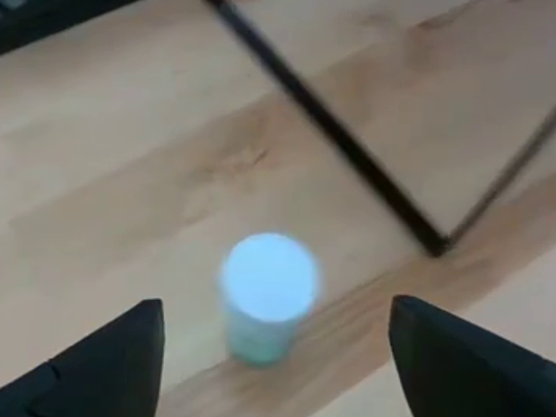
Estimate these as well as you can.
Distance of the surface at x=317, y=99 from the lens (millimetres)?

258 millimetres.

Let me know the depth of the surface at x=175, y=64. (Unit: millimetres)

264 millimetres.

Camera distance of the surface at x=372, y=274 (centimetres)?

21.4 centimetres.

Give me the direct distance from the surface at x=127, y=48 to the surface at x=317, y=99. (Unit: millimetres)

106 millimetres.

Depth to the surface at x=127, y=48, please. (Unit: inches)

10.5 inches.

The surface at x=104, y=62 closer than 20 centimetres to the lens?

No.

